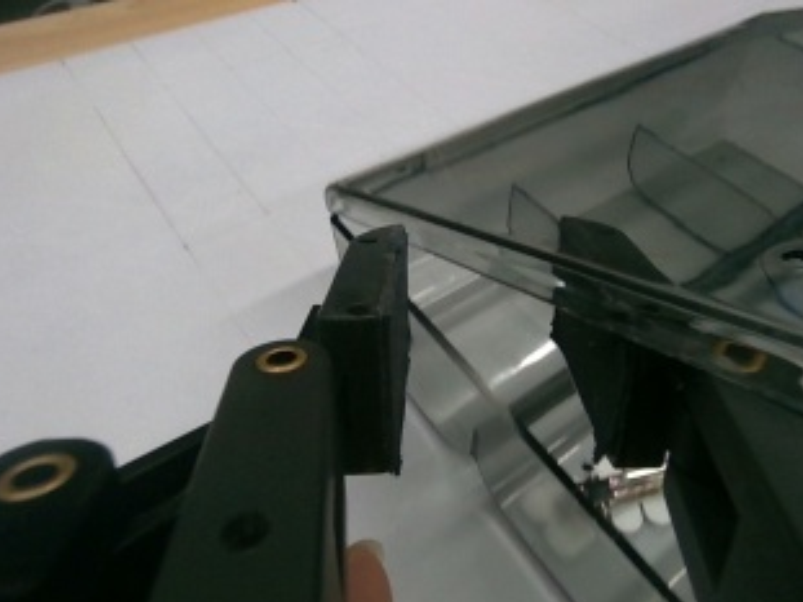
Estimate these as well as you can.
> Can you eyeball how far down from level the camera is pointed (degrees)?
51°
